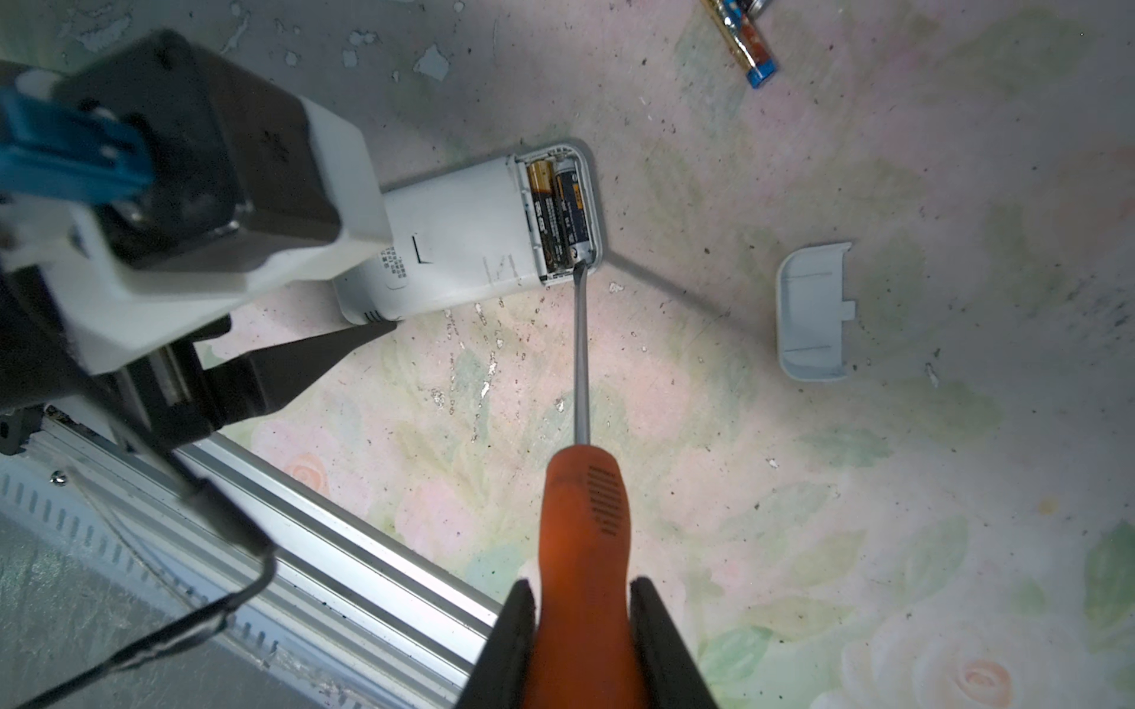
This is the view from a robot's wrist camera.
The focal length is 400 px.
> Does the small white rounded plastic cover surpass 1.7 centimeters in width? (Y/N)
Y
> Of the small white rounded plastic cover and the orange-handled steel screwdriver, which is a longer way from the camera?
The small white rounded plastic cover is deeper.
